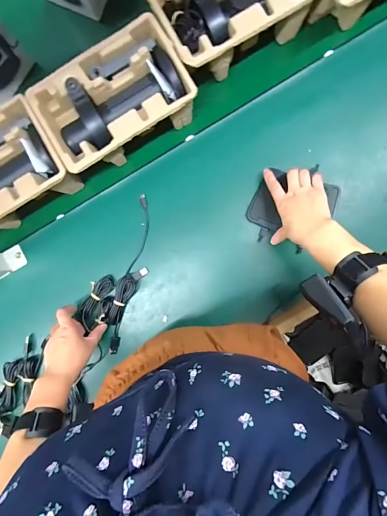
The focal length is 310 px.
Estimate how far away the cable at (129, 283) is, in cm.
55.7
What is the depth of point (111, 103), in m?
0.458
